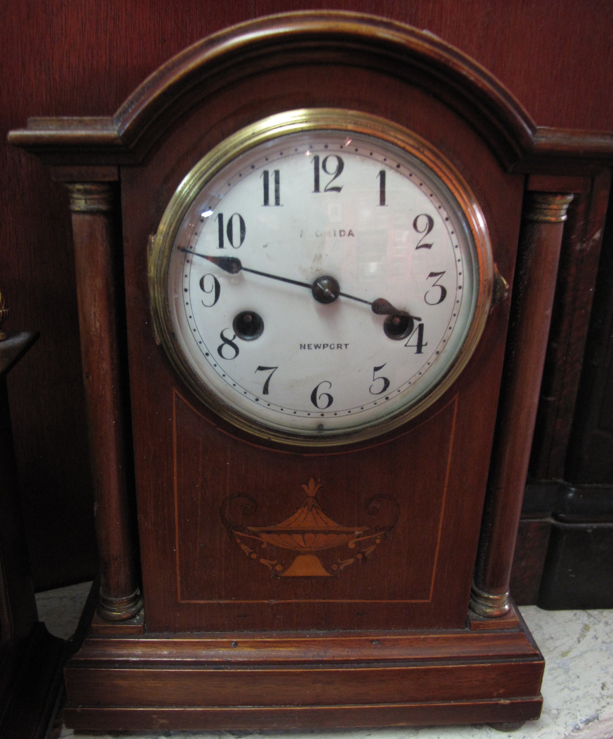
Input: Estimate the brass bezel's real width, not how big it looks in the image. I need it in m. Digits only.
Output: 0.153
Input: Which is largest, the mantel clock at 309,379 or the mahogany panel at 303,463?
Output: mantel clock
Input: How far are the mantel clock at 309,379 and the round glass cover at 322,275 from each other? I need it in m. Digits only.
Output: 0.051
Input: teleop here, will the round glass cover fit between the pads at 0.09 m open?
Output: No.
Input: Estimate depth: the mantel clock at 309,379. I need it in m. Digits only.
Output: 0.458
